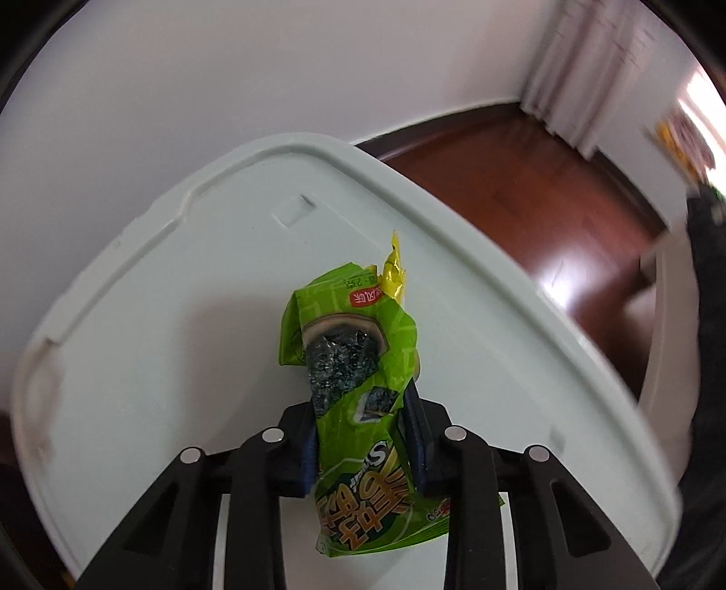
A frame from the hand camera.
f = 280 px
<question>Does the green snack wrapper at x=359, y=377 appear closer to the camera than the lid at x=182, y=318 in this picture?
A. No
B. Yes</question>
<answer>B</answer>
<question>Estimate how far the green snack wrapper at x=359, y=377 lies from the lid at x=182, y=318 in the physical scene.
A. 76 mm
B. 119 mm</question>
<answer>B</answer>
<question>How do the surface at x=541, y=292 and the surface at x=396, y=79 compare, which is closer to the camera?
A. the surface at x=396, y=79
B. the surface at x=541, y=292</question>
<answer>B</answer>
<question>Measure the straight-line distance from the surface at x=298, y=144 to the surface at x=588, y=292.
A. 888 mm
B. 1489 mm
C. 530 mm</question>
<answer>A</answer>
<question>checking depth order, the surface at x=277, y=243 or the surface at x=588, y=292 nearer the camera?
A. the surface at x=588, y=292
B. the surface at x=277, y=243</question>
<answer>B</answer>
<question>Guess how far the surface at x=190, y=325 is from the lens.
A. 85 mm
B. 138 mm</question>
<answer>B</answer>
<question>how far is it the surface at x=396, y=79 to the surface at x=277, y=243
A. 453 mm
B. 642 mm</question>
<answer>B</answer>
